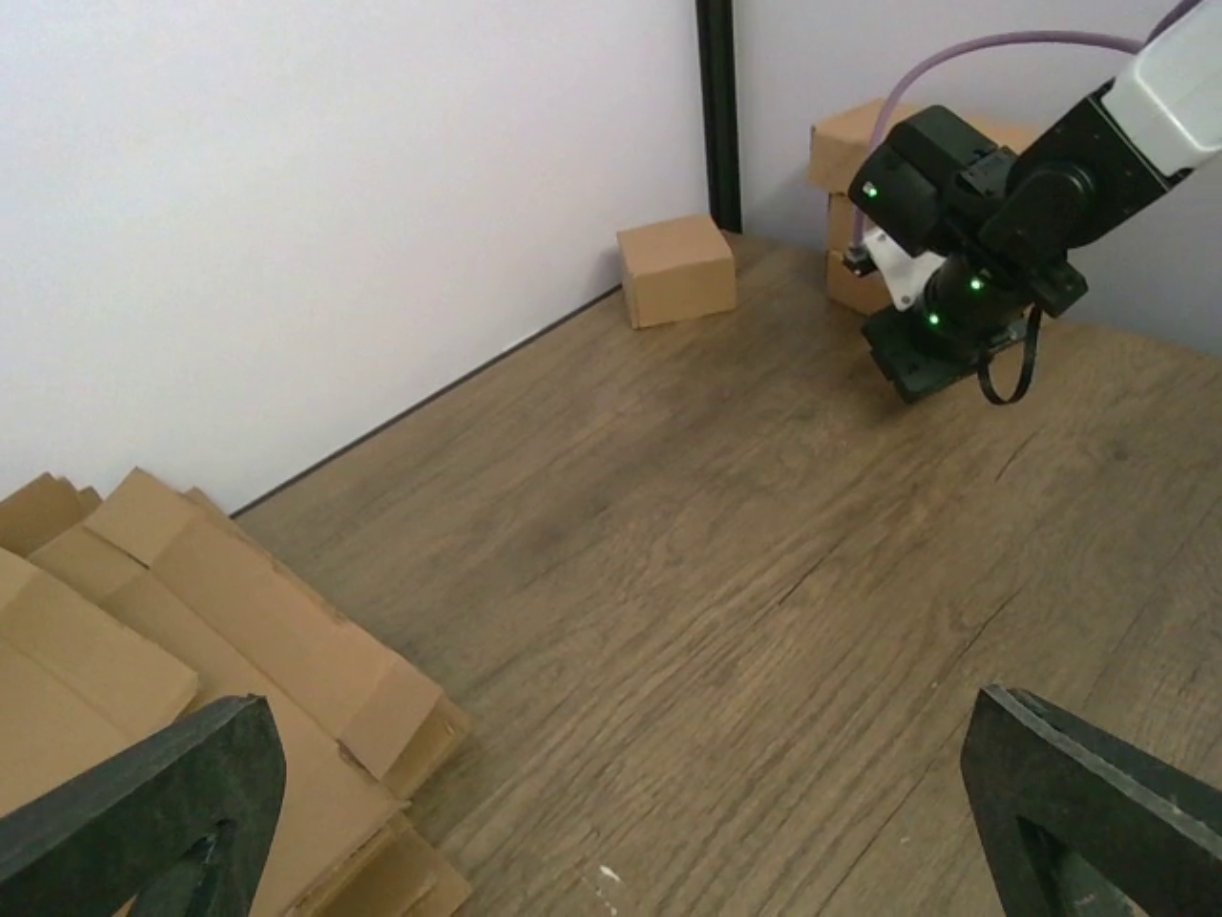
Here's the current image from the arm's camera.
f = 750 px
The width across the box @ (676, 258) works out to 11 centimeters.
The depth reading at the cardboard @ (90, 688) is 46 centimeters.
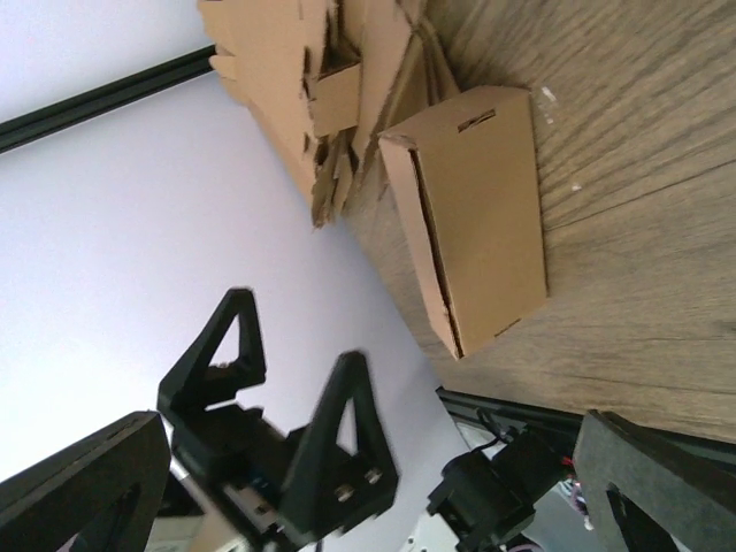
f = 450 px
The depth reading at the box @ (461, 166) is 29 centimeters.
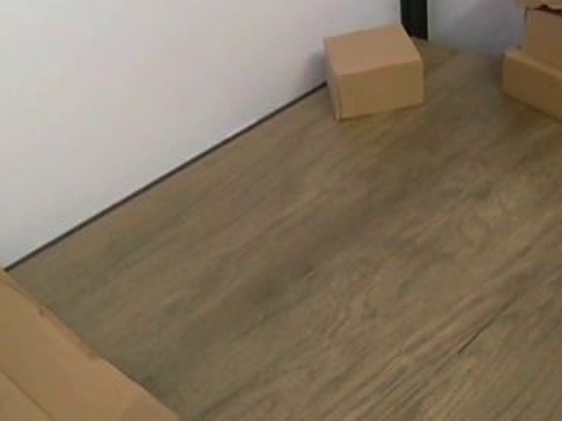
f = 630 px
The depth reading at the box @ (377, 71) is 73 centimeters.
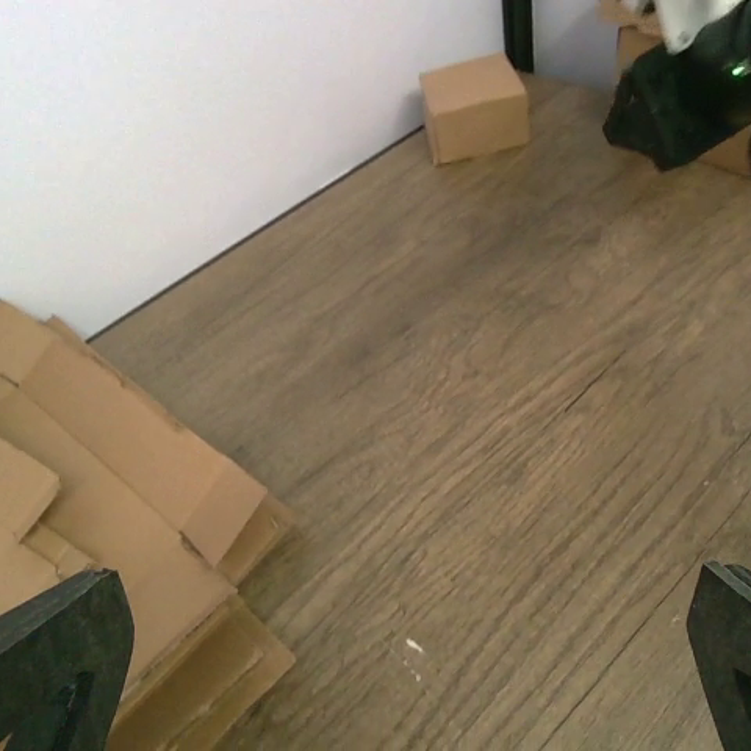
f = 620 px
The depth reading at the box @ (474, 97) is 65 centimeters.
